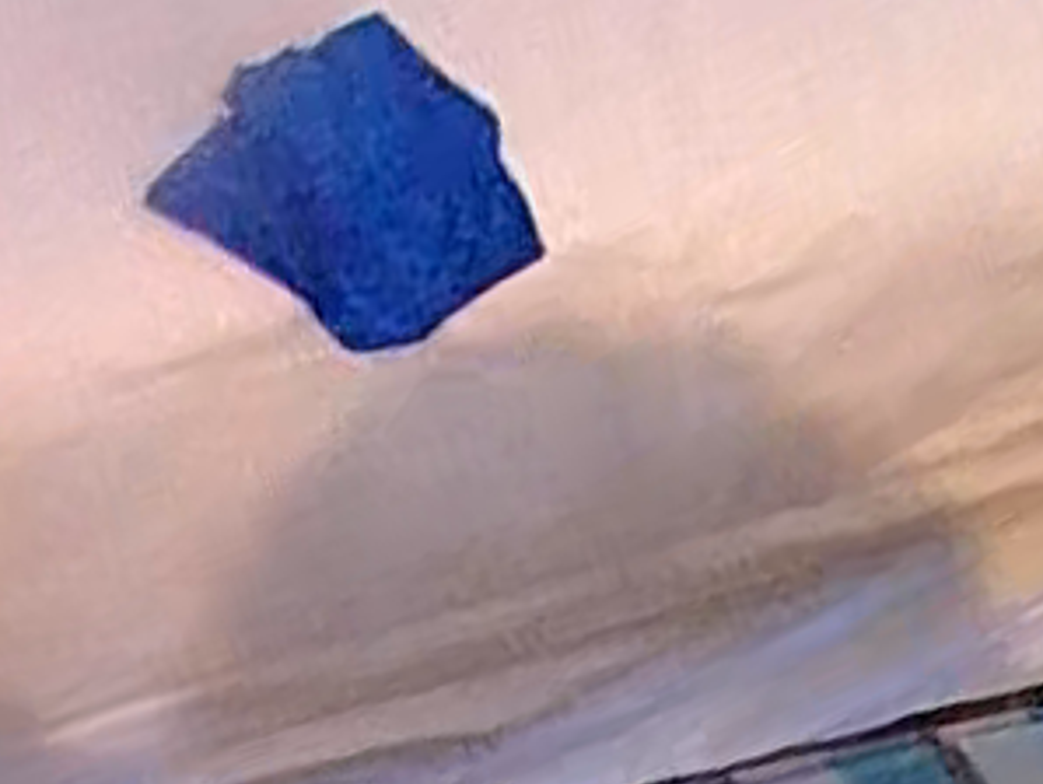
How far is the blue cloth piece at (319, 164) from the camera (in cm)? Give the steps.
Endpoints: (237, 67), (518, 276)
Actual size ~ 15.1 cm
Apparent size = sqrt((518 - 237)**2 + (276 - 67)**2) = 350 px
Focal length ~ 2050 px
Distance = focal length * actual size / apparent size = 2050 * 15.1 / 350 = 88.4 cm
